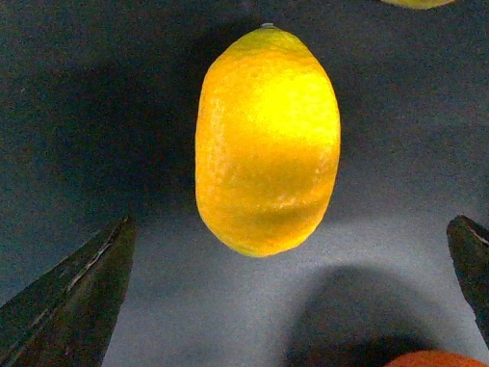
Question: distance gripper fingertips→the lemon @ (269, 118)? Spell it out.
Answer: Thirty-four millimetres

